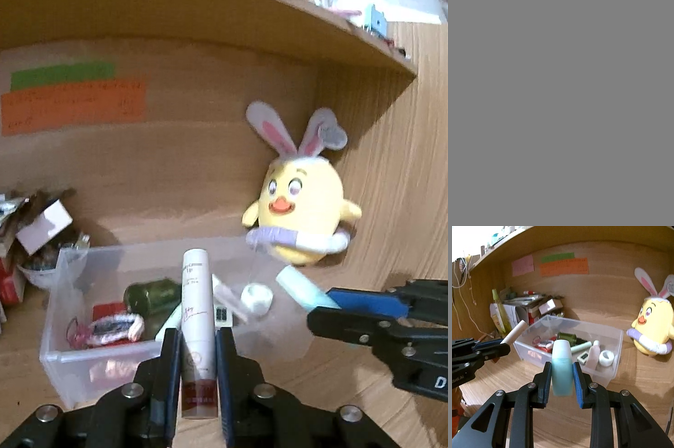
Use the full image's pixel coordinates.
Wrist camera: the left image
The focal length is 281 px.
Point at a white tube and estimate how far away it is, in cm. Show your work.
Position in the image: (197, 331)
Edges: (182, 334), (215, 333)
Size in the image = √((215 - 182)² + (334 - 333)²) = 33 px
True size ≈ 1.4 cm
Depth = focal length × true size / size in the image = 281 × 1.4 / 33 = 11.9 cm
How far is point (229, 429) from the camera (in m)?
0.069
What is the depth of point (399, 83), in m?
0.267
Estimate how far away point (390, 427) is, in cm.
19.7
